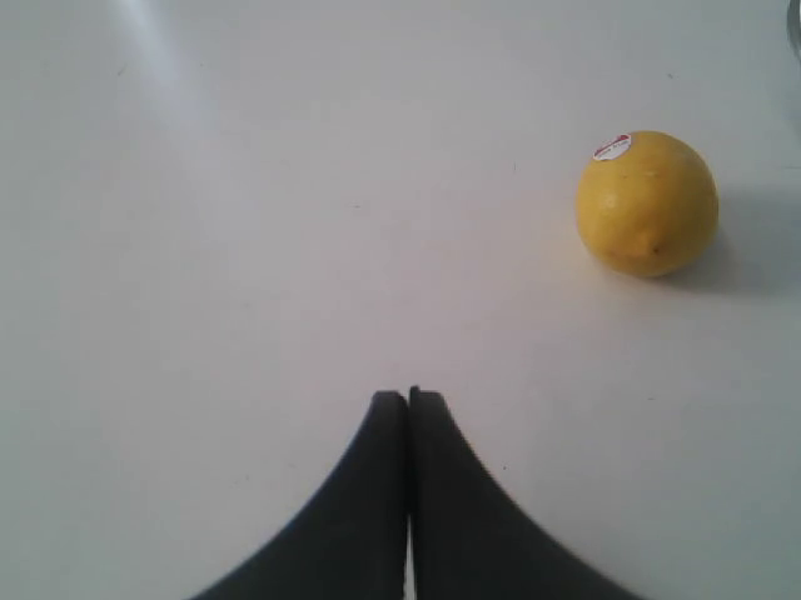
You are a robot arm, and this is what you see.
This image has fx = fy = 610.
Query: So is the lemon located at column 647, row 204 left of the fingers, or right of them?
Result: right
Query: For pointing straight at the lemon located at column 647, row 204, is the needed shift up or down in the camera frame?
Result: up
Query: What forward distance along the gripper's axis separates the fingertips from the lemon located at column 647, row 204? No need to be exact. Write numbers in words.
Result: one hundred twenty-eight millimetres
